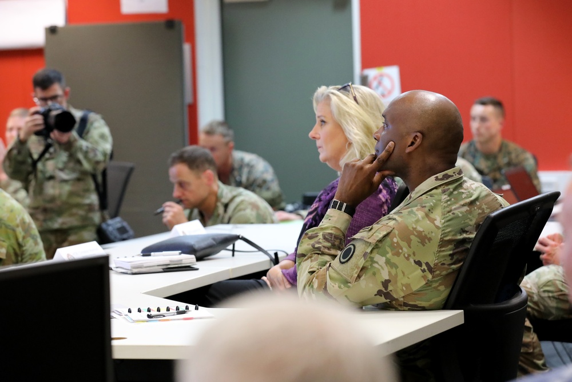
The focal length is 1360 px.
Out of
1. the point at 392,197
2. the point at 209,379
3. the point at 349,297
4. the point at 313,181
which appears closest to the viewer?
the point at 209,379

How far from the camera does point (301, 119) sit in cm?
1208

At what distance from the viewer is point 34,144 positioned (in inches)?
336

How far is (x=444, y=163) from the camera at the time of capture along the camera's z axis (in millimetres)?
3594

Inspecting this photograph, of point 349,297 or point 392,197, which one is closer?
point 349,297

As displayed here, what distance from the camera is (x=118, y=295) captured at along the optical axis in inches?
160

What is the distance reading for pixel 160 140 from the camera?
38.0 ft

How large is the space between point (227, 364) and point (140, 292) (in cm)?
309

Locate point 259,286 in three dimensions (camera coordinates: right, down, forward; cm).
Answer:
(-10, 35, 504)

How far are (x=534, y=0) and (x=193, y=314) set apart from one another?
25.3 feet

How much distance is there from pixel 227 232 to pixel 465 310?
123 inches

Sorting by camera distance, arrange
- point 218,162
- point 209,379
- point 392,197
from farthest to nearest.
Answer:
point 218,162, point 392,197, point 209,379

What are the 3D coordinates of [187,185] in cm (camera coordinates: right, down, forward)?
(-53, -3, 732)

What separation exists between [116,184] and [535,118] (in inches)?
144

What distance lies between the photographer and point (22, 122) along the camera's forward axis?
10344 millimetres

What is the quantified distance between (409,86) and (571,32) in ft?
4.96

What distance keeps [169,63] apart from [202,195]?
4.24m

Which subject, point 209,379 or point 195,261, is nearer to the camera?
point 209,379

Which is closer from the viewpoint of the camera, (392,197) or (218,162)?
(392,197)

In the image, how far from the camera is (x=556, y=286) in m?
4.84

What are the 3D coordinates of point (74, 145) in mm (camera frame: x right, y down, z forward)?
(-1271, -271, 8180)

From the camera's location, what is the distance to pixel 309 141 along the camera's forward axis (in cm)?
1206

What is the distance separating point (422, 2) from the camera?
11281mm
